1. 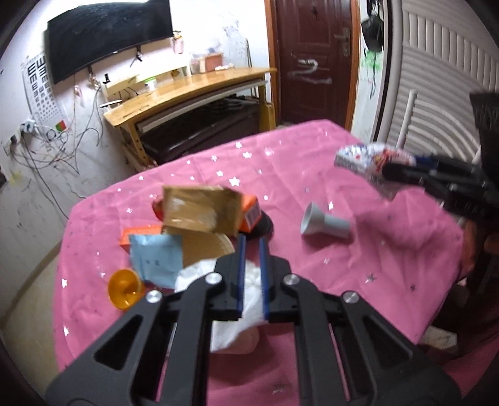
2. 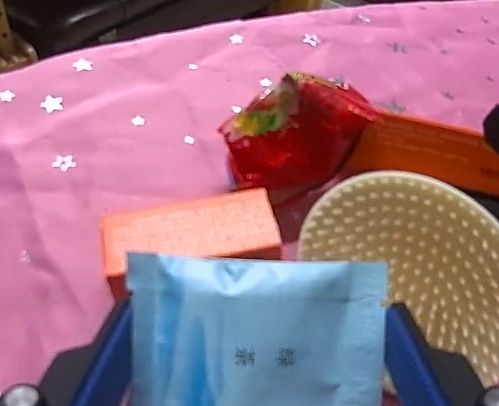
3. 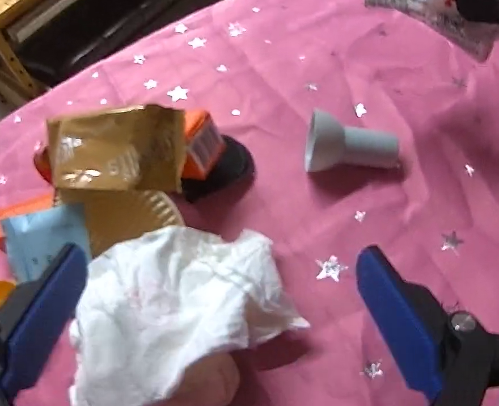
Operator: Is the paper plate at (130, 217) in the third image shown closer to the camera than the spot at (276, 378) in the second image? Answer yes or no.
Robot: no
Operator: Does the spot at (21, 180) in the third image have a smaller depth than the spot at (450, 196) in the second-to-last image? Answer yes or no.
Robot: no
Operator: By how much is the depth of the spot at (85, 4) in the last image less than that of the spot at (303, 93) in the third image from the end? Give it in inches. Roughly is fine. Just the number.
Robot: 24
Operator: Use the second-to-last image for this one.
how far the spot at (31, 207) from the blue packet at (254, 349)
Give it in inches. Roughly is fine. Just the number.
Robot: 4
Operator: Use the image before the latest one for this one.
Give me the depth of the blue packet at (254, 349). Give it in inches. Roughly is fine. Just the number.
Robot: 4
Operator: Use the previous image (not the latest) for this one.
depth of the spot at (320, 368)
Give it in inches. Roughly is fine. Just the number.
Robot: 4
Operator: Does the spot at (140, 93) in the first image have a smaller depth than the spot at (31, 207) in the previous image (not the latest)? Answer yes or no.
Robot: no
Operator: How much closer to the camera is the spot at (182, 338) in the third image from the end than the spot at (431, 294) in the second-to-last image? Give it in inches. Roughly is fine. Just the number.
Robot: 3
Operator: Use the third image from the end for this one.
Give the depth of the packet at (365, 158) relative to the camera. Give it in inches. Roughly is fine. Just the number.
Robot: 6
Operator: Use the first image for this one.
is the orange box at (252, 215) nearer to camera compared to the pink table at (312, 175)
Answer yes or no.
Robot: yes
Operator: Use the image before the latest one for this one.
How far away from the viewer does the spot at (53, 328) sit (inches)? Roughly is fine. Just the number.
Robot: 5
